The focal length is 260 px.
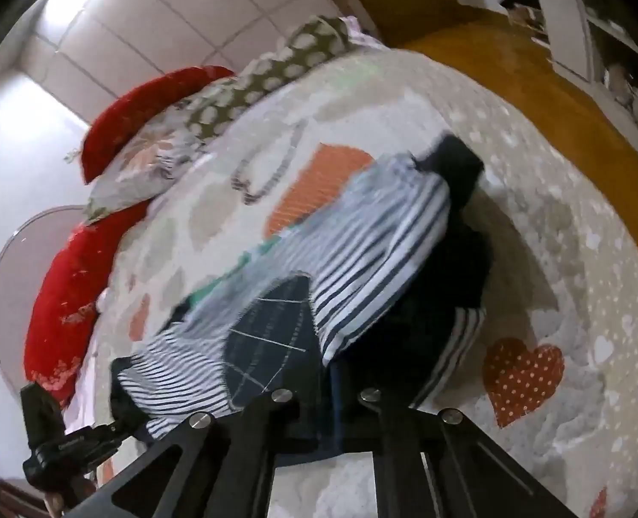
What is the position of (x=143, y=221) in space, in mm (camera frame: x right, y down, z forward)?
(-466, -107, 584)

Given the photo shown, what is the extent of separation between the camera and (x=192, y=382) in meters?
0.192

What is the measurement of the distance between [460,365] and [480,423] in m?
0.032

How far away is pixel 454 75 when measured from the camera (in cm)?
21.9

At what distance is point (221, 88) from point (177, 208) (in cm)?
29.4

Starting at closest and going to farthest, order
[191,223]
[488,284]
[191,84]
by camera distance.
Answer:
[488,284] < [191,223] < [191,84]

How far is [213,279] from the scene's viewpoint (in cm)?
25.6

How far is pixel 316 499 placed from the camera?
0.345ft

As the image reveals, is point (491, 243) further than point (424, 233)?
Yes

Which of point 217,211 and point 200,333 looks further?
point 217,211

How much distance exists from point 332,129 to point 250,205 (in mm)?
119

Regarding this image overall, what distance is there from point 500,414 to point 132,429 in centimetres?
32.3

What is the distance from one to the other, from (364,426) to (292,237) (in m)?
0.139

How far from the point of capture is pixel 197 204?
37.5cm

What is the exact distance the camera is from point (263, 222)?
9.66 inches

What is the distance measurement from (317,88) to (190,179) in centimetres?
31.1

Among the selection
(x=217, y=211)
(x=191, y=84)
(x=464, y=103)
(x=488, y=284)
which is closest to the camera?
(x=488, y=284)

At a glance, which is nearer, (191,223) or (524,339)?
(524,339)

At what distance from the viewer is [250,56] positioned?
1417 millimetres

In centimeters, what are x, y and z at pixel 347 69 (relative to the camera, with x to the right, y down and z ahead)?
(4.3, -28.6, 31.9)

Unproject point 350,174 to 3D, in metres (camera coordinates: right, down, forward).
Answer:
(0.025, -0.067, 0.200)

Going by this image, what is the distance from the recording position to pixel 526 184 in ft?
0.404

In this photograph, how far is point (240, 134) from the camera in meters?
0.435
